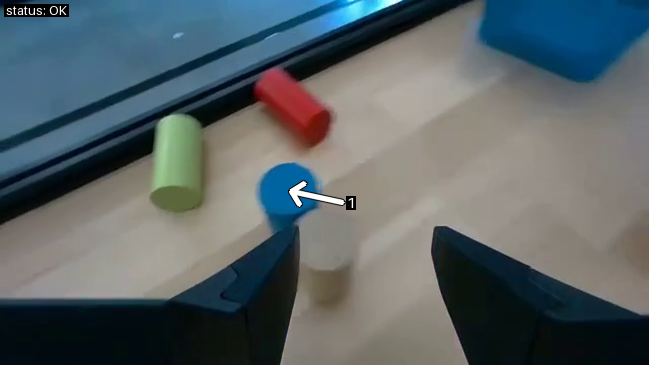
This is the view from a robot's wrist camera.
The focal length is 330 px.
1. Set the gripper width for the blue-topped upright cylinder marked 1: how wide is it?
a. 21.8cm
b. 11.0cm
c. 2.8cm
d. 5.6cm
c
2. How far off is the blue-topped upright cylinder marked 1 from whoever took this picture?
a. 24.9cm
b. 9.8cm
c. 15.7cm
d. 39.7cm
c
